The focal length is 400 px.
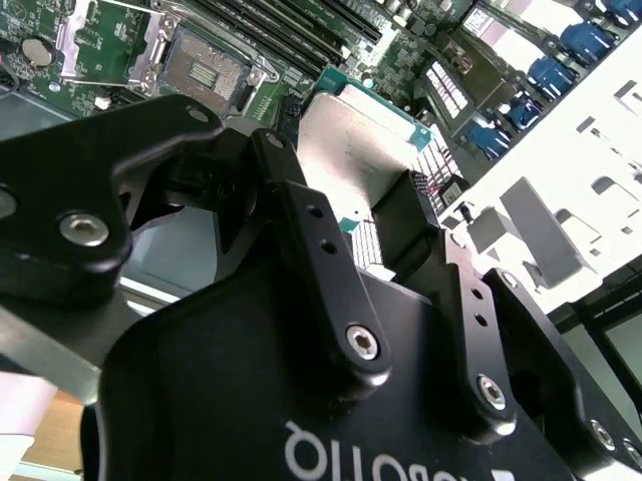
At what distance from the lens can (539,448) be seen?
84mm

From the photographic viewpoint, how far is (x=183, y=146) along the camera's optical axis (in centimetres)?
10.0

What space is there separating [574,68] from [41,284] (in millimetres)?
237

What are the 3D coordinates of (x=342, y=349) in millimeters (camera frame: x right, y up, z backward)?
(4, -18, -65)

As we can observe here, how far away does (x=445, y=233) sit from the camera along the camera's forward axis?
0.419 feet

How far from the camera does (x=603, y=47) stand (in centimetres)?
18.4

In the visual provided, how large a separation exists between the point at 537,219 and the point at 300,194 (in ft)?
1.039

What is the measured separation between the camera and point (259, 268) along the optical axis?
0.083 m

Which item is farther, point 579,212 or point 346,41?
point 579,212

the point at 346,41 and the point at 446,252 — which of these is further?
the point at 346,41

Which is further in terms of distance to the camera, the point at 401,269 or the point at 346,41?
the point at 346,41

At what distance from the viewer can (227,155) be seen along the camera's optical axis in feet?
0.365

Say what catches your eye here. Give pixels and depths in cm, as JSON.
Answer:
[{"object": "cpu", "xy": [351, 140], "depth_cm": 15.1}]

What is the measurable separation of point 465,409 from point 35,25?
371mm

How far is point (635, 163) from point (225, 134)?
0.428 metres

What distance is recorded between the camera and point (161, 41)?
289 millimetres

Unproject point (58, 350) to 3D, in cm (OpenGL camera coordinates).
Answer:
(-4.1, -1.7, -6.2)

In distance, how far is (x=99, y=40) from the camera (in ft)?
0.968
